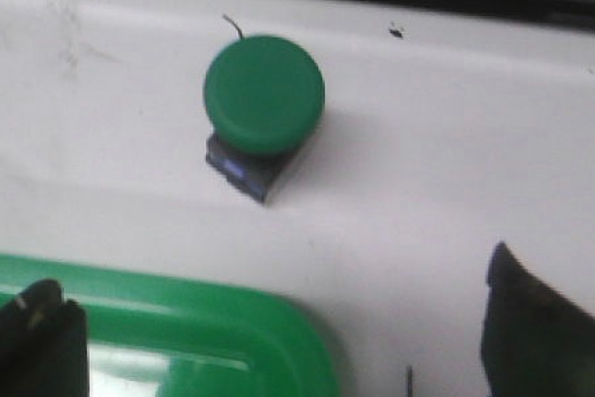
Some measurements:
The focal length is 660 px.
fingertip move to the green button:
0.5 cm left, then 1.4 cm up, then 9.9 cm forward.
